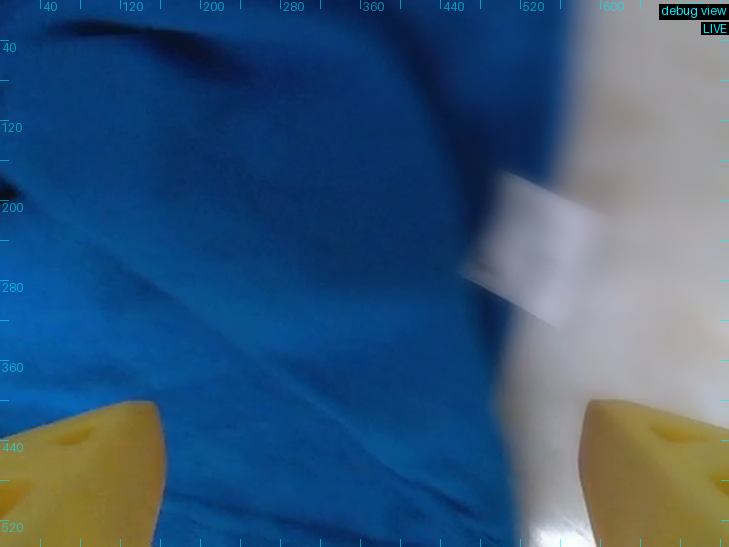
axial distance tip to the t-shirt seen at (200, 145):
4.3 inches.
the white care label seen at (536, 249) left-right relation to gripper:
Right.
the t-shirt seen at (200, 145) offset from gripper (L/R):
Left by 1.9 inches.
